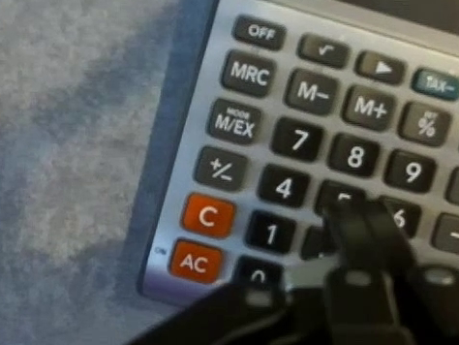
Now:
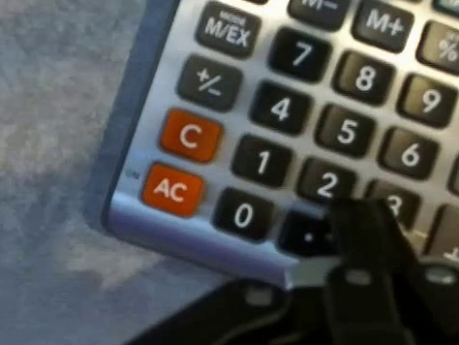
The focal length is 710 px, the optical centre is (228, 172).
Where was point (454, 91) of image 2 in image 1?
[433, 162]
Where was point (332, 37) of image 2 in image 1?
[325, 122]
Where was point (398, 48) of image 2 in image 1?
[382, 128]
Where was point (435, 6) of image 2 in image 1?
[413, 89]
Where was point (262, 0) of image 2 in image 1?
[263, 94]
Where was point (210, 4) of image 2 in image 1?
[218, 101]
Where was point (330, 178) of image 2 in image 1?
hidden
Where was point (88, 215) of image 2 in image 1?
[124, 281]
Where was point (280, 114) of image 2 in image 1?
[284, 193]
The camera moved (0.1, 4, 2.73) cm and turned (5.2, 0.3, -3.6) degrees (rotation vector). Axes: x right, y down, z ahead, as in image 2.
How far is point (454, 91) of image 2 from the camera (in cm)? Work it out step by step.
Same point in image 1: (433, 162)
Lens distortion: small
Without the rotation = (433, 162) rotated by (-5.2, -0.3, 3.6) degrees = (428, 239)
Shift in y = 239 - 91 = 148 px
Pixels from centre = 239 - 172 = 67 px
Depth = (focal length * move down - pixels from centre * move ahead) / shift = (710 * 4 - 67 * 2.73) / 148 = (2840 - 182.91) / 148 = 2657.09 / 148 = 18.0 cm
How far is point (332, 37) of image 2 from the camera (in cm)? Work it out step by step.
Same point in image 1: (325, 122)
Lens distortion: small
Without the rotation = (325, 122) rotated by (-5.2, -0.3, 3.6) degrees = (322, 193)
Shift in y = 193 - 37 = 156 px
Pixels from centre = 193 - 172 = 21 px
Depth = (focal length * move down - pixels from centre * move ahead) / shift = (710 * 4 - 21 * 2.73) / 156 = (2840 - 57.33) / 156 = 2782.67 / 156 = 17.8 cm
